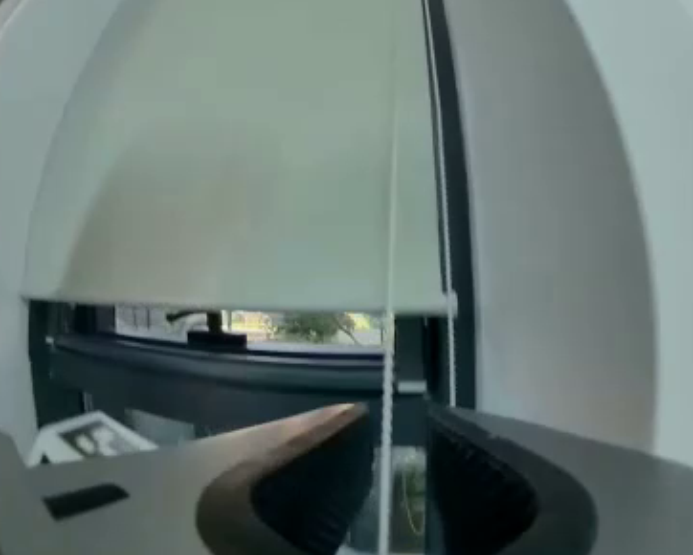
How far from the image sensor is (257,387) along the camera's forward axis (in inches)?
13.95

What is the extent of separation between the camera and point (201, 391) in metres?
0.370

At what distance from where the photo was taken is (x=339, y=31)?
0.321 meters

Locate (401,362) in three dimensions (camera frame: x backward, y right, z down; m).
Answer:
(-0.312, 0.059, 0.096)

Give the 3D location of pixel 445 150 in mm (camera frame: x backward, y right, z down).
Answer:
(-291, 106, -143)

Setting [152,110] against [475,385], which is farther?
[152,110]

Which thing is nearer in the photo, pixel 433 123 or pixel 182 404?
pixel 433 123

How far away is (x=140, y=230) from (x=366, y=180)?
0.942 feet

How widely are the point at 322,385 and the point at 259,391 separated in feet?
0.288

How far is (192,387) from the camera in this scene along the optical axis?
1.225 ft

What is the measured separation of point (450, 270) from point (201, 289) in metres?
0.263

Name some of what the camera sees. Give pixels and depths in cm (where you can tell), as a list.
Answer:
- window [268, 339]
- bead chain [387, 433]
- roller blind [249, 110]: 32.3 cm

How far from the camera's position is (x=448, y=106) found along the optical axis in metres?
0.296

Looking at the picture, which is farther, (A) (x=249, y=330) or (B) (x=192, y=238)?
(A) (x=249, y=330)

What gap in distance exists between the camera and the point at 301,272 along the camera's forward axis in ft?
0.952

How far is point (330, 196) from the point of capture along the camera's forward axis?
0.294 meters

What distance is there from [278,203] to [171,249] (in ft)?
0.459

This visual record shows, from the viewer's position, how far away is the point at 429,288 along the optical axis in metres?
0.269
